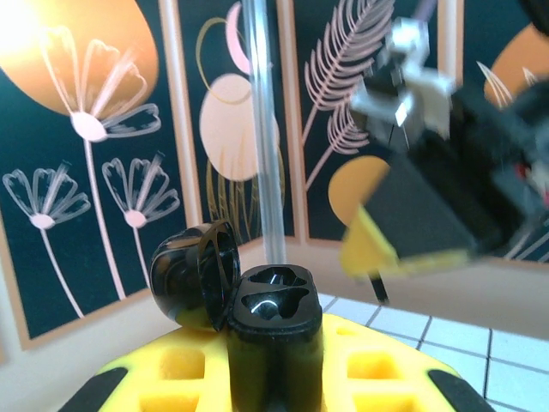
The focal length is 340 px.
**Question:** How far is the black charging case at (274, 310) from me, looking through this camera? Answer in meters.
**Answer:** 0.073 m, roughly.

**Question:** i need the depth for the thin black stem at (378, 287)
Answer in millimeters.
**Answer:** The thin black stem at (378, 287) sits about 195 mm away.

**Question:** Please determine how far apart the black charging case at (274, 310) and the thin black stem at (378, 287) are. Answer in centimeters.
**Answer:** I get 13.9 cm.

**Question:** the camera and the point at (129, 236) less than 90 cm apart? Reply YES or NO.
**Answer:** YES

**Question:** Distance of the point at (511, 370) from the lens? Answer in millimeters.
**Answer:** About 502 mm from the camera.

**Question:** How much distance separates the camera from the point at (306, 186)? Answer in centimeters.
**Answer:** It's 86.3 cm away.

